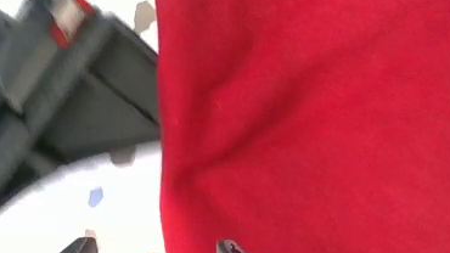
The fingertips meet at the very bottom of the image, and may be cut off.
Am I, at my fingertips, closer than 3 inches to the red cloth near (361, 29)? no
